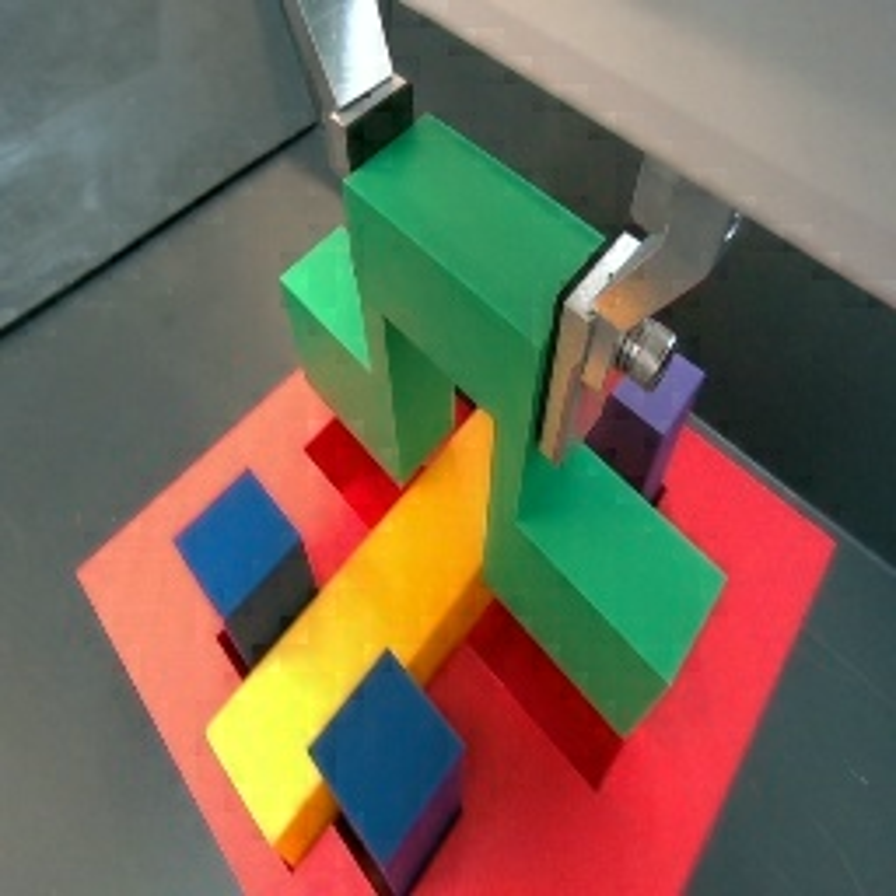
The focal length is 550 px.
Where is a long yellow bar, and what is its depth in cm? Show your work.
Location: (414, 589)
Edges: (323, 591), (432, 672)
Apparent size = sqrt((432 - 323)**2 + (672 - 591)**2) = 136 px
Actual size ~ 4.6 cm
Distance = focal length * actual size / apparent size = 550 * 4.6 / 136 = 18.6 cm
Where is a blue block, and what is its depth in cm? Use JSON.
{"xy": [390, 761], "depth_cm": 14.1}
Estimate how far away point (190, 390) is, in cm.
34.7
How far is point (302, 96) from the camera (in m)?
0.48
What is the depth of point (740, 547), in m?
0.23
